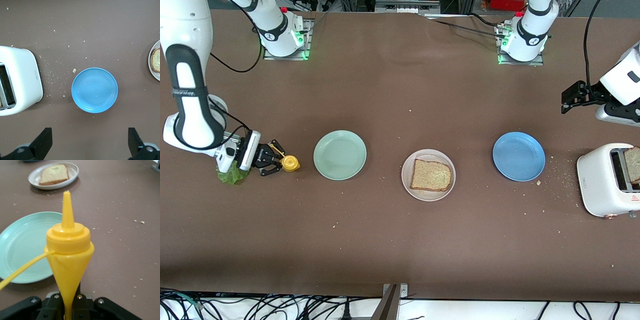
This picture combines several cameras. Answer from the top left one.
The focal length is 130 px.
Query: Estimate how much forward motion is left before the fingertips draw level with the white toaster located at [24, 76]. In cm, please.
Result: 27.0 cm
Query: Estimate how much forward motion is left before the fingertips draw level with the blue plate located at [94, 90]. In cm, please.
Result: 40.6 cm
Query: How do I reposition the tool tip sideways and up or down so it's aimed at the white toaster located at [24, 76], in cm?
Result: left 23.9 cm, up 5.6 cm
